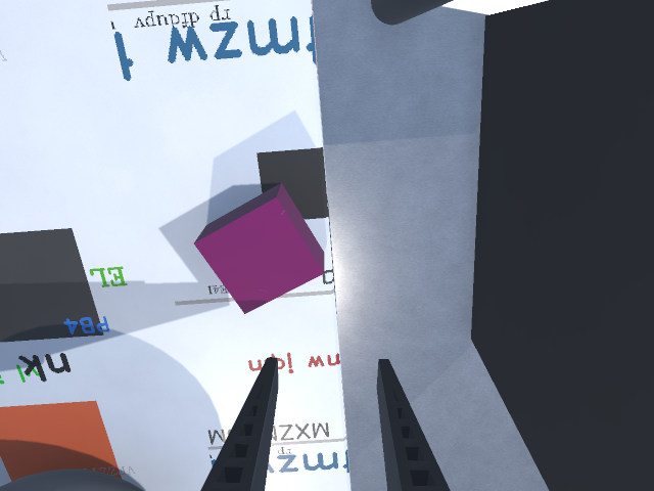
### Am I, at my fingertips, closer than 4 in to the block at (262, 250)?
yep

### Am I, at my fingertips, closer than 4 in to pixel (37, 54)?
nope

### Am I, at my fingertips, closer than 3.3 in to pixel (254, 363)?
nope

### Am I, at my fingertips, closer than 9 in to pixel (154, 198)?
yep

